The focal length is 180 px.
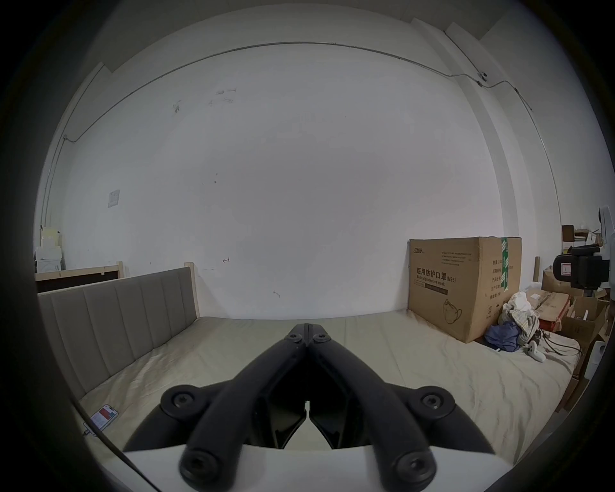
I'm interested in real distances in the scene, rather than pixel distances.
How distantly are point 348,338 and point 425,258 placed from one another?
0.674 metres

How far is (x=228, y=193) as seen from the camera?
3.688ft

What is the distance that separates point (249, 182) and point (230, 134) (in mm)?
453

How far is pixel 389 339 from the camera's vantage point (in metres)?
0.758

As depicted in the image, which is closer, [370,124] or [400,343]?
[400,343]

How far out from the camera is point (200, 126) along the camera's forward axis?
1.106m

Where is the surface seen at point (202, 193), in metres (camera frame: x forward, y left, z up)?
(1.117, 0.750, 0.377)

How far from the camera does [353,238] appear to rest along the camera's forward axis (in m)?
1.155

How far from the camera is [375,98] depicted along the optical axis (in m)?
1.144

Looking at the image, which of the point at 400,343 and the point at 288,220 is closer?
the point at 400,343

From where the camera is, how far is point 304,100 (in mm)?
1132

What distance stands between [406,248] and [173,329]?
1578 mm

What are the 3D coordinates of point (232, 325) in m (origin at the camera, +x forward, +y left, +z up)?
(0.989, 0.466, -0.488)

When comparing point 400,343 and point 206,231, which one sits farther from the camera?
point 206,231

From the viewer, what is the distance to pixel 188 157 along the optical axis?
110.8 cm

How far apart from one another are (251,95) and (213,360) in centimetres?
180.9

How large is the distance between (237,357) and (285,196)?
95.2 centimetres

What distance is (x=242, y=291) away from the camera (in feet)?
3.708

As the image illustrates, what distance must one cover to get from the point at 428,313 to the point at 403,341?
33.5 cm

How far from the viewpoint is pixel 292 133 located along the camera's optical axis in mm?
1132

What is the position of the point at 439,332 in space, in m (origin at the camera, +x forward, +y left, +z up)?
(0.721, -0.695, -0.453)
